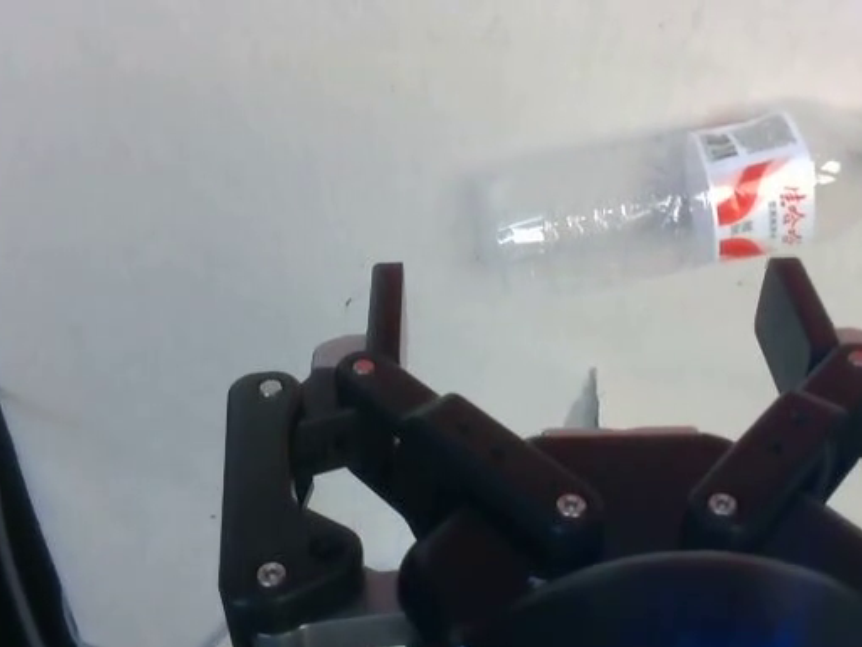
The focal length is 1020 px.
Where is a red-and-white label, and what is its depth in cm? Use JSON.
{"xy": [755, 160], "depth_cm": 48.7}
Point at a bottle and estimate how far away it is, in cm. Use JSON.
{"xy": [662, 202], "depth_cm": 49.7}
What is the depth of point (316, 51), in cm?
50.0
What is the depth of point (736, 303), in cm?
60.5
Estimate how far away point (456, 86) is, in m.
0.51
